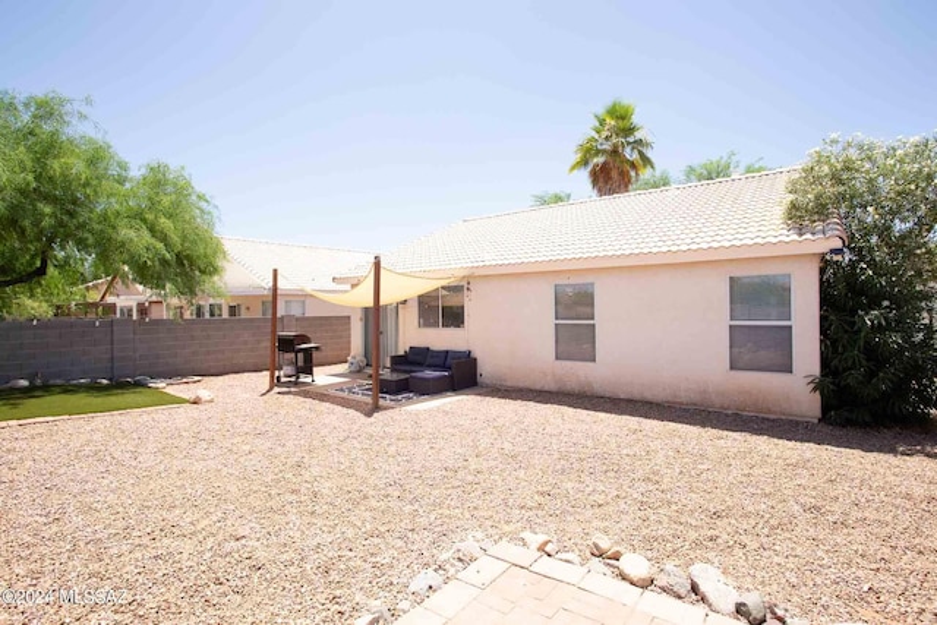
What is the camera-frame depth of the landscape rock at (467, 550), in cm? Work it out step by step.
Edge pixels: (453, 551), (484, 551)
Real size across the line of sight ≈ 23.4 cm
Apparent size = 484 - 453 = 31 px
Focal length ≈ 480 px
Depth = focal length · real size / apparent size = 480 · 23.4 / 31 = 362.3 cm
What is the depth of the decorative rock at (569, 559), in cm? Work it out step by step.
Edge pixels: (554, 555), (581, 562)
Real size across the line of sight ≈ 20.9 cm
Apparent size = √((581 - 554)² + (562 - 555)²) = 28 px
Depth = focal length · real size / apparent size = 480 · 20.9 / 28 = 358.3 cm
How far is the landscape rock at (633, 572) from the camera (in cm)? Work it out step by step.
Edge pixels: (618, 570), (653, 570)
Real size across the line of sight ≈ 24.5 cm
Apparent size = 653 - 618 = 35 px
Depth = focal length · real size / apparent size = 480 · 24.5 / 35 = 336.0 cm
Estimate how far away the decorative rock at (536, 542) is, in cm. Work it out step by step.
Edge pixels: (520, 534), (551, 542)
Real size across the line of sight ≈ 24.8 cm
Apparent size = √((551 - 520)² + (542 - 534)²) = 32 px
Depth = focal length · real size / apparent size = 480 · 24.8 / 32 = 372.0 cm
